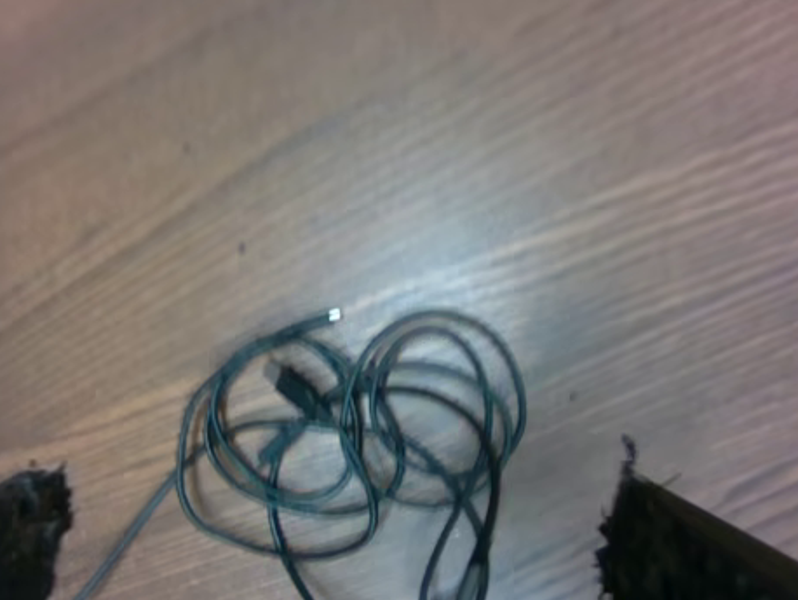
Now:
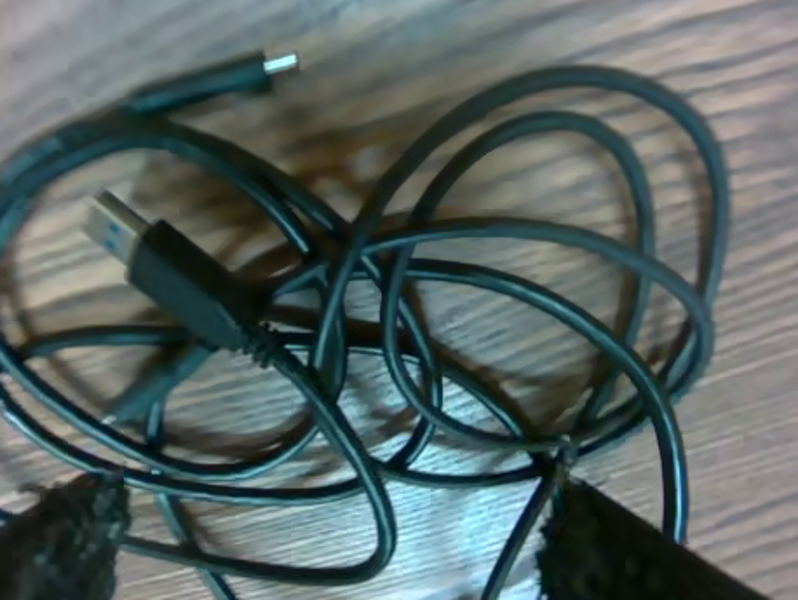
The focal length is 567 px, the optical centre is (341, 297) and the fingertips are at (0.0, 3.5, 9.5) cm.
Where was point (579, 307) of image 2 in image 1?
[461, 409]
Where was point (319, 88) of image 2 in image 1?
[349, 326]
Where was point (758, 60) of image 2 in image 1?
[514, 309]
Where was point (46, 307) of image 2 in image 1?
[235, 418]
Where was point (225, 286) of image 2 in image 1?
[308, 389]
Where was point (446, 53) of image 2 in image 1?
[393, 312]
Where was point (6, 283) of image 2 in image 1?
[223, 405]
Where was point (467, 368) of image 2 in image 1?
[417, 447]
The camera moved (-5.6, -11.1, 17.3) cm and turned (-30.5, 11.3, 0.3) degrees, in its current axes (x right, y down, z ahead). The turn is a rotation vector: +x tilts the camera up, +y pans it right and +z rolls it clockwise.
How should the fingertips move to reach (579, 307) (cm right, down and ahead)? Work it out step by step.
Match in image 1: (461, 409)
Lens distortion: small
Corrected for the turn = (461, 409) rotated by (30.5, -11.3, -0.3) degrees = (347, 98)
Shift in x = 347 - 579 = -232 px
Pixels from centre = 347 - 341 = 6 px
Depth = (focal length * move right - pixels from centre * move ahead) / shift = (567 * (-5.6) - 6 * 17.3) / (-232) = (-3175.2 - 103.8) / (-232) = -3279 / (-232) = 14.1 cm
Right of the camera = (x - centre x) * depth / focal length = (579 - 341) * 14.1 / 567 = 5.9 cm
Down from the camera = (y - centre y) * depth / focal length = (307 - 297) * 14.1 / 567 = 0.2 cm
Offset = (right, down, depth) - fingertips = (5.9, 0.2, 14.1) - (0.0, 3.5, 9.5) = (5.9, -3.3, 4.6) cm
Would closing now pinch that exact spot? no
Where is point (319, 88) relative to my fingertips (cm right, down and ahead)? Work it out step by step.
Match in image 1: (349, 326)
Lens distortion: small
Corrected for the turn = (349, 326) rotated by (30.5, -11.3, -0.3) degrees = (226, -3)
Shift in x = 226 - 319 = -93 px
Pixels from centre = 226 - 341 = -115 px
Depth = (focal length * move right - pixels from centre * move ahead) / shift = (567 * (-5.6) - (-115) * 17.3) / (-93) = (-3175.2 - (-1989.5)) / (-93) = -1185.7 / (-93) = 12.7 cm
Right of the camera = (x - centre x) * depth / focal length = (319 - 341) * 12.7 / 567 = -0.5 cm
Down from the camera = (y - centre y) * depth / focal length = (88 - 297) * 12.7 / 567 = -4.7 cm
Offset = (right, down, depth) - fingertips = (-0.5, -4.7, 12.7) - (0.0, 3.5, 9.5) = (-0.5, -8.2, 3.2) cm
Would closing now pinch that exact spot? no
